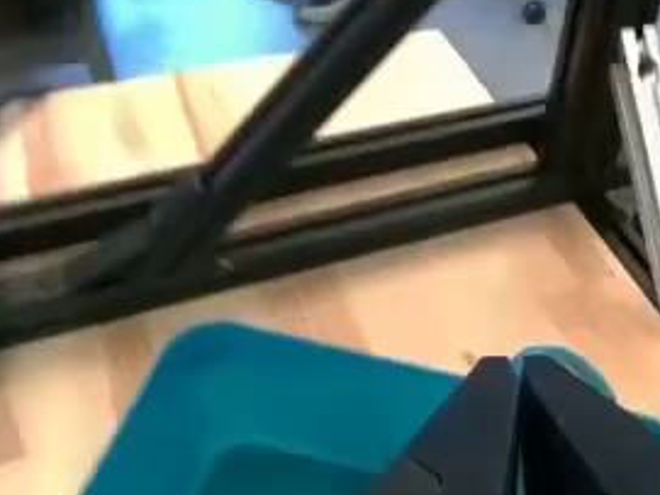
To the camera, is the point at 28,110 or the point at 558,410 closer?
the point at 558,410

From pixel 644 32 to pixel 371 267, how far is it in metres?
0.173

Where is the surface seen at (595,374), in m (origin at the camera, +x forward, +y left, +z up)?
(0.344, -0.120, -0.057)

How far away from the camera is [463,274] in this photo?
0.391 metres

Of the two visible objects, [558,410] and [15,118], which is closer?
[558,410]

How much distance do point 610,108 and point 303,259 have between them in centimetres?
17.1

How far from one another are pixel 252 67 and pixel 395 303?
0.718 ft

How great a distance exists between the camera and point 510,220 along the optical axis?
41.7 cm

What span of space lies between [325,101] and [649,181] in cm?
16.0

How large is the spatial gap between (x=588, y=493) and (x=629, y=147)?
12.91 inches

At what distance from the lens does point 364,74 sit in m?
0.321

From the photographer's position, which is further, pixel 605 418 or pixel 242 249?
pixel 242 249

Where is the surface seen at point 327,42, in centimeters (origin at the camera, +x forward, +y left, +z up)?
(32.1, 0.0, 8.2)

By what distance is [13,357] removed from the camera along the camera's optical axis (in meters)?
0.368

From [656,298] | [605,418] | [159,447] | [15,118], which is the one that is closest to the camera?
[605,418]

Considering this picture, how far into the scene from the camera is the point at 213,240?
14.43 inches

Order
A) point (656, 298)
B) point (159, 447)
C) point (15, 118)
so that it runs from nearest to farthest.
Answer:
point (159, 447) < point (656, 298) < point (15, 118)

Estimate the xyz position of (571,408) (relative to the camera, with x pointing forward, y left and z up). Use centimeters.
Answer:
(8.4, -2.7, -1.8)

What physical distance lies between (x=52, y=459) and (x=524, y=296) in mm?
218

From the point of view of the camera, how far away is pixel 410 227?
40.1 cm

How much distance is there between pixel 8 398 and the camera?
352 millimetres

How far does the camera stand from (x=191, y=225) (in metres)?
0.356

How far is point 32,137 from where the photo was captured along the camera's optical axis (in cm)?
48.0
